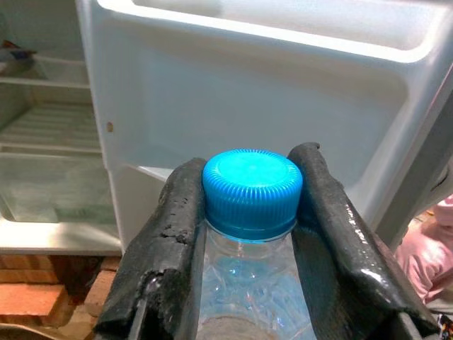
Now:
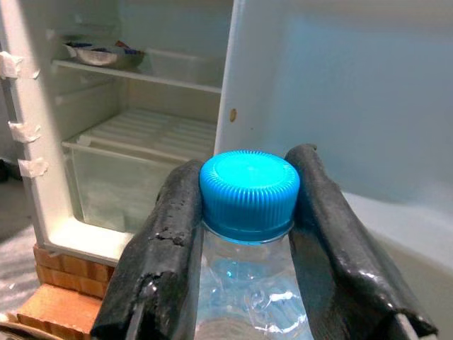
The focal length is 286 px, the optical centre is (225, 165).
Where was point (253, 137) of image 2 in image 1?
[134, 138]
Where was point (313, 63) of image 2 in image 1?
[165, 79]
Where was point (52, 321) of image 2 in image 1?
[6, 313]
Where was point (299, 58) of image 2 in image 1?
[153, 75]
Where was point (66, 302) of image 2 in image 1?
[16, 294]
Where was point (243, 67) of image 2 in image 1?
[106, 91]
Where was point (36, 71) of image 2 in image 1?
out of view
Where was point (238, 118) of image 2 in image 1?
[115, 128]
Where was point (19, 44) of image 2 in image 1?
out of view
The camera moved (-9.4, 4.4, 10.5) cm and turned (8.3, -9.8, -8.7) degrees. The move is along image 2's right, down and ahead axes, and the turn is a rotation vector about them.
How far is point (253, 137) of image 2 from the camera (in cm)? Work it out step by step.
In image 1: (134, 138)
Lens distortion: small
With the camera's turn undone = (134, 138) rotated by (-8.3, 9.8, 8.7) degrees = (188, 170)
Parallax in x = 188 - 253 = -65 px
Pixels from centre = 188 - 225 = -37 px
Depth = (focal length * move right - pixels from centre * move ahead) / parallax = (286 * (-9.4) - (-37) * 10.5) / (-65) = (-2688.4 - (-388.5)) / (-65) = -2299.9 / (-65) = 35.4 cm
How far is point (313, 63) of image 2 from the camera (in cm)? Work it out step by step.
In image 1: (165, 79)
Lens distortion: small
With the camera's turn undone = (165, 79) rotated by (-8.3, 9.8, 8.7) degrees = (226, 120)
Parallax in x = 226 - 313 = -87 px
Pixels from centre = 226 - 225 = 1 px
Depth = (focal length * move right - pixels from centre * move ahead) / parallax = (286 * (-9.4) - 1 * 10.5) / (-87) = (-2688.4 - 10.5) / (-87) = -2698.9 / (-87) = 31.0 cm
